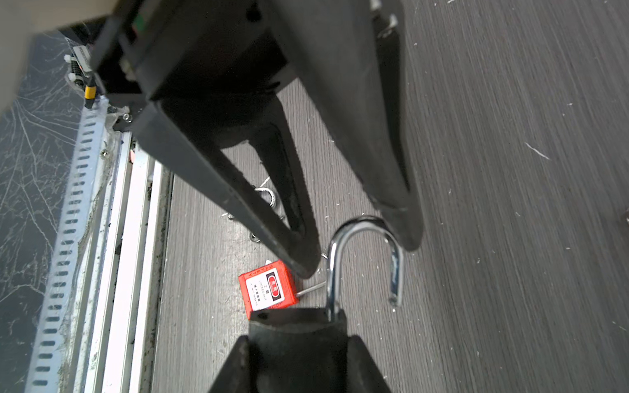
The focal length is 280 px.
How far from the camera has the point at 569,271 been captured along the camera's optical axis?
24.1 centimetres

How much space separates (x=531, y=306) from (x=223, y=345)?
26.7 cm

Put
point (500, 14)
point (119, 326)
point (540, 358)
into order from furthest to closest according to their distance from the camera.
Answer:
point (500, 14), point (119, 326), point (540, 358)

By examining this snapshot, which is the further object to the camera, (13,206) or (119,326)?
(13,206)

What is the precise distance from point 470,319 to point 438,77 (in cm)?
22.3

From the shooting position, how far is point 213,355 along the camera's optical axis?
258 millimetres

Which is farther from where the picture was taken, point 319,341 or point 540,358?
point 540,358

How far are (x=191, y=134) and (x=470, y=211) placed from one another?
25.5 centimetres

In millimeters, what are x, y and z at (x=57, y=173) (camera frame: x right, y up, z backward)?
(-325, 28, -330)

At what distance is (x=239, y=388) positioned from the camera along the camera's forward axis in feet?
0.236

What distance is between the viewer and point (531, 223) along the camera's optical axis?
0.254 metres

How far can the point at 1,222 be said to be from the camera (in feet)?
1.057

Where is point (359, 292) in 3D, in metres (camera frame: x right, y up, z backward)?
(0.039, -0.082, -0.256)

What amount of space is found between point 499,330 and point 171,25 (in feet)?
0.945

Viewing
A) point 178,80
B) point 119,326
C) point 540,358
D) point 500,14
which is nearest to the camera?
point 178,80

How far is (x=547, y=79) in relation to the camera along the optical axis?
28.7 cm

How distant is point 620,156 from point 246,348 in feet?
1.132

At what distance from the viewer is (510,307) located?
239 mm

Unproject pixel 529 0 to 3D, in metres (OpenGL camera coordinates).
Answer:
(0.232, 0.200, -0.312)

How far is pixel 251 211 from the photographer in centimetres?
9.5

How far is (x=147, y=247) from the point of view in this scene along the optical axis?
0.293m

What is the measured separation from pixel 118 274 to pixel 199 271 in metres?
0.093

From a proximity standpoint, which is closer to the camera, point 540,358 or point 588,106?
point 540,358
